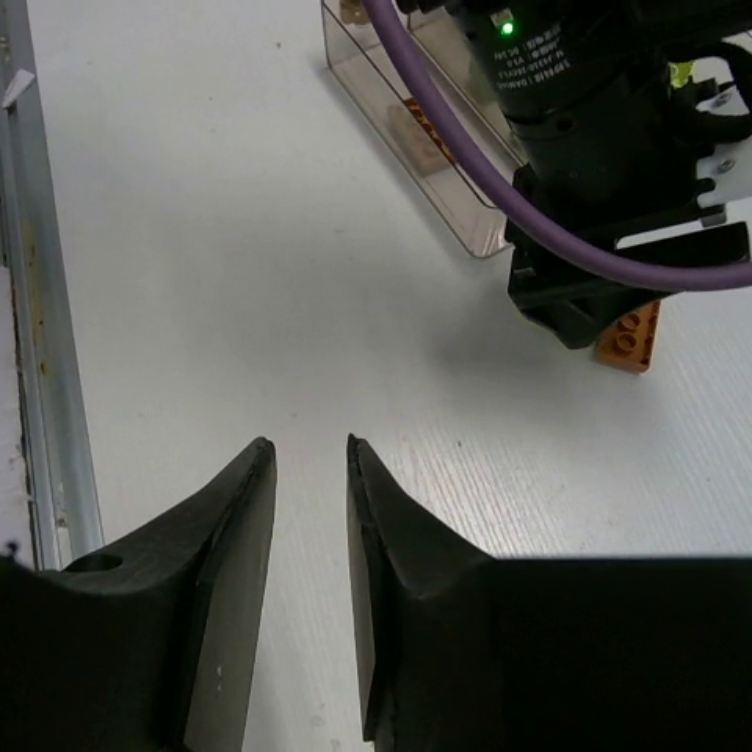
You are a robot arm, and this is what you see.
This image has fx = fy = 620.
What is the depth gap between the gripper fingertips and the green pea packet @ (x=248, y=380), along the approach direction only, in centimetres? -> I can't spot any green pea packet.
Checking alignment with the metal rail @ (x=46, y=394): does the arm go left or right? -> Left, judging by the image.
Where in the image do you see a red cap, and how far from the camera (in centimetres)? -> The camera can't see the red cap from here.
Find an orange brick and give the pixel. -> (x=629, y=336)
